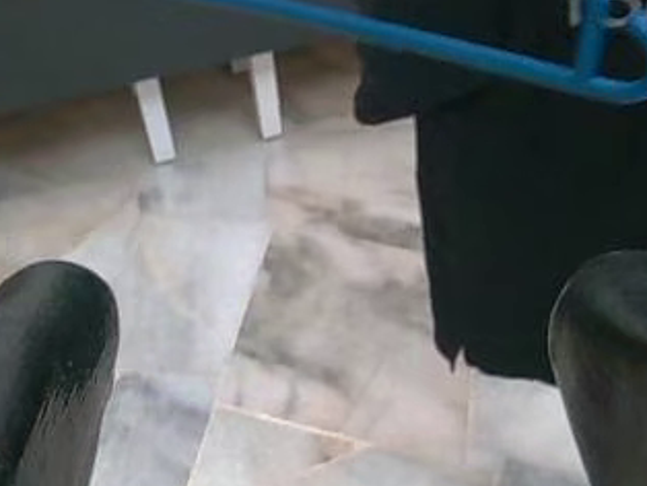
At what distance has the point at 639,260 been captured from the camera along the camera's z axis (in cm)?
9.8

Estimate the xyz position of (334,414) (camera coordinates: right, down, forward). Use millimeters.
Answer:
(12, 198, 943)

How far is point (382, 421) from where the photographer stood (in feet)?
3.064

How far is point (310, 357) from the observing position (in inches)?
39.52

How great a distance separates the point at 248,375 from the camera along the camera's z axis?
988 millimetres

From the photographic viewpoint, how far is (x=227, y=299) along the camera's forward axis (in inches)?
42.54

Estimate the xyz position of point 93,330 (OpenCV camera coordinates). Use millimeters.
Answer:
(-26, 10, 90)

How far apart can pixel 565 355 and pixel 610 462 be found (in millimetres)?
16

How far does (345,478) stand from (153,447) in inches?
8.73

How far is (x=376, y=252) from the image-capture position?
1.131 m

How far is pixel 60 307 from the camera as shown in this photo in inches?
3.38

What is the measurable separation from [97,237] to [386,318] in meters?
0.446

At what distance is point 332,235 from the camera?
1160mm

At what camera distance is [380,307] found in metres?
1.057

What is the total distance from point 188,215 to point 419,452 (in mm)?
513

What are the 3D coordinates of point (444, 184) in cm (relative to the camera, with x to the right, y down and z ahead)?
(8.8, -4.3, 61.6)
